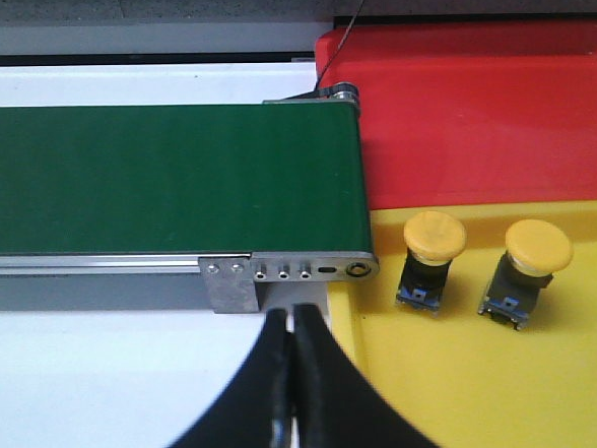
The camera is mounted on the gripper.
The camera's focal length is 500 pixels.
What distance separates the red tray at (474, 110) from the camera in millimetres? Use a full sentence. In camera coordinates, the red tray at (474, 110) has a depth of 500 mm.
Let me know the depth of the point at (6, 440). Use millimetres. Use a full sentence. The range from the camera to the point at (6, 440) is 314 mm.
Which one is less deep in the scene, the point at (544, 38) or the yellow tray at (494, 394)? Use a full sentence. Out of the point at (544, 38) and the yellow tray at (494, 394), closest to the camera is the yellow tray at (494, 394).
